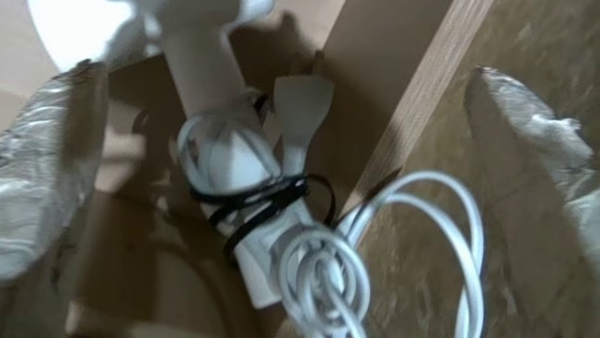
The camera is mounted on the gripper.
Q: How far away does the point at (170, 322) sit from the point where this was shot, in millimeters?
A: Maybe 327 millimeters.
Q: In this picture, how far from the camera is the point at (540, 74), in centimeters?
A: Depth: 38.6 centimeters.
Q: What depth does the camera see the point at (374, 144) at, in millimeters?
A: Roughly 303 millimeters.
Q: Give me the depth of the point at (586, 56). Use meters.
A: Its depth is about 0.355 meters.
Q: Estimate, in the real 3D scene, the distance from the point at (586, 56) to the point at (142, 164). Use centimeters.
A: 28.6 centimeters or so.
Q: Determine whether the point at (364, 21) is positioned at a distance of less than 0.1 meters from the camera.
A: No
